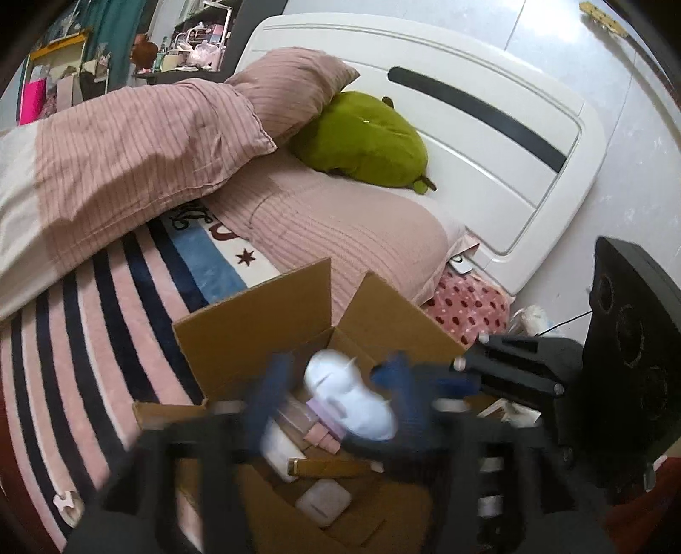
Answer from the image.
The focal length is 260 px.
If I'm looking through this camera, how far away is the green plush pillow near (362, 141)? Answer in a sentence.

The distance between the camera and the green plush pillow near (362, 141) comes out to 49.7 centimetres.

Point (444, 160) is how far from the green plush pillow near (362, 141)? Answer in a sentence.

Measured point to point, the green plush pillow near (362, 141) and point (444, 160) are 23.3 centimetres apart.

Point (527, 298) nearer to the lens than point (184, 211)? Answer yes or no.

No

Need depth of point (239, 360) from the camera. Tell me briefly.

The depth of point (239, 360) is 17.4 centimetres.

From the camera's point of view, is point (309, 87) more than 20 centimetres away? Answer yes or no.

Yes

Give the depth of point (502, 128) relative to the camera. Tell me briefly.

Measured from the camera, point (502, 128) is 45.0 centimetres away.

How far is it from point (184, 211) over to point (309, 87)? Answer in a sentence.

In the real scene, point (184, 211) and point (309, 87) are separated by 36.4 centimetres, point to point.

